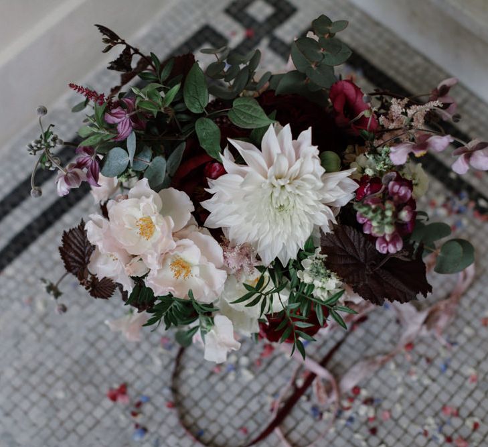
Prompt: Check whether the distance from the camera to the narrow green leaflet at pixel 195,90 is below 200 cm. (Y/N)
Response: Y

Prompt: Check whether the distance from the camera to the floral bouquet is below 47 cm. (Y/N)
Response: N

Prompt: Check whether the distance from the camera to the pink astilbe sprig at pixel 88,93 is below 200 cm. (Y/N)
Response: Y

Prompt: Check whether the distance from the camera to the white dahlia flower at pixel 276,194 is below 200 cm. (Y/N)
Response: Y

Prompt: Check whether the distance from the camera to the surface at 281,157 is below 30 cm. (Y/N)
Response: N

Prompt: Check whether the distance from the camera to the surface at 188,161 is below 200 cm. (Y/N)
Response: Y

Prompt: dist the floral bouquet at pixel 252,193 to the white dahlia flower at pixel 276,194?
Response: about 2.4 cm

